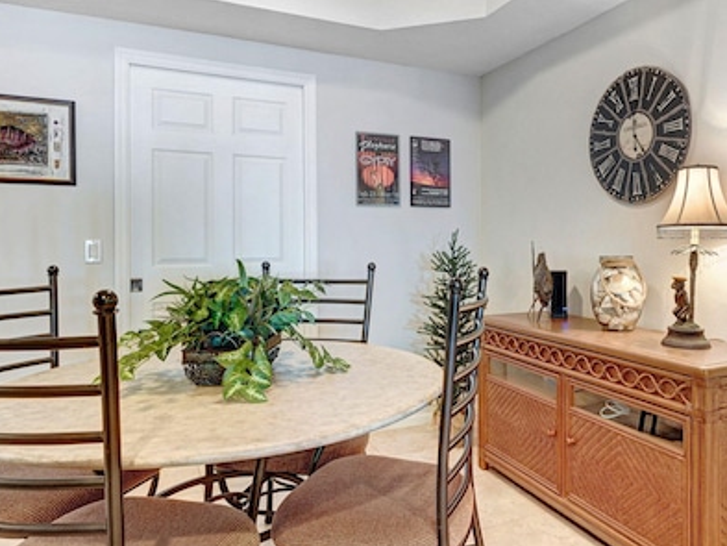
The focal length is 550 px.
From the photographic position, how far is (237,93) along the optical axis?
332cm

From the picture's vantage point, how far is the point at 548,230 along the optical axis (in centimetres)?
305

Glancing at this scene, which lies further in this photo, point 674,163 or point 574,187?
point 574,187

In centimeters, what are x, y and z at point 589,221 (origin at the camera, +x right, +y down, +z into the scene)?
(118, -27, 271)

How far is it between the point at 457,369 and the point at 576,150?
1.94 m

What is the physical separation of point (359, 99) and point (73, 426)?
8.93ft

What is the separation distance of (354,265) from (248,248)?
2.10 ft

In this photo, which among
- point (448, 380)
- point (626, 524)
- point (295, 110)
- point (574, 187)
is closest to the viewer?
point (448, 380)

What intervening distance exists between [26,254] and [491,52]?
2720mm

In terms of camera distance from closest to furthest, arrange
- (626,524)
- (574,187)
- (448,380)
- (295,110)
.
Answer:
(448,380)
(626,524)
(574,187)
(295,110)

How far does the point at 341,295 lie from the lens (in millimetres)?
3616

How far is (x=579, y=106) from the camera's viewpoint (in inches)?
109

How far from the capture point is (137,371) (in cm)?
183

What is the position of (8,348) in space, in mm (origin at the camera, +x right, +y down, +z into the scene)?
(-535, 114, 958)

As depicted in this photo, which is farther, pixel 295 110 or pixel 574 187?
pixel 295 110

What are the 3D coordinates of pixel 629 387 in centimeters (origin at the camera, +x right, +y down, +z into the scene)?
(96, 41, 186)

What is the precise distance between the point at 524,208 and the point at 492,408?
49.6 inches

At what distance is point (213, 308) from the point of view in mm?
1544

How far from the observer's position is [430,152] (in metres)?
3.67

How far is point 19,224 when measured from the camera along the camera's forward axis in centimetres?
299

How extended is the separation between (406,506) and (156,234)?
230 centimetres

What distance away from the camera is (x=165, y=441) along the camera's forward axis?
1.16 meters

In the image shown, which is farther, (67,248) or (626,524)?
(67,248)
